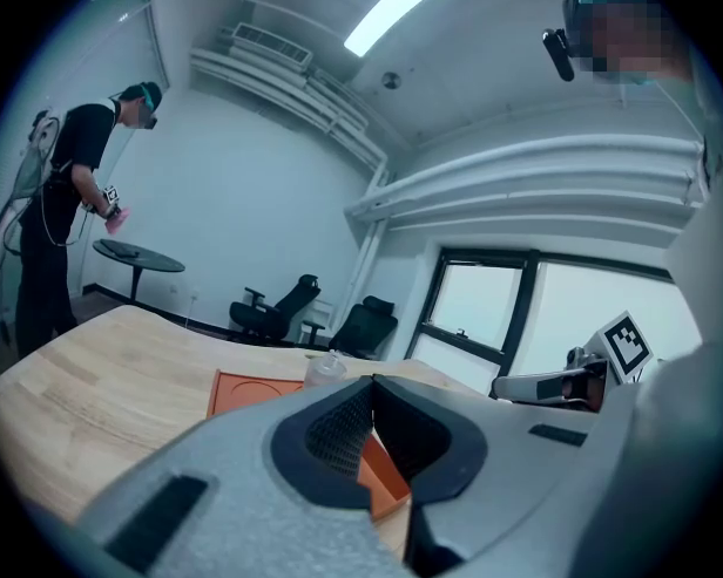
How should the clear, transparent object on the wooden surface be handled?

Grip it gently and keep it upright.

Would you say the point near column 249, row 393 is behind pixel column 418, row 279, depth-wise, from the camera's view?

No.

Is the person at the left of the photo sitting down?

No, the person is standing.

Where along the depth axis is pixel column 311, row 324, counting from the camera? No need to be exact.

Approx. 5 ft.

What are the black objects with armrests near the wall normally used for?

Sitting on.

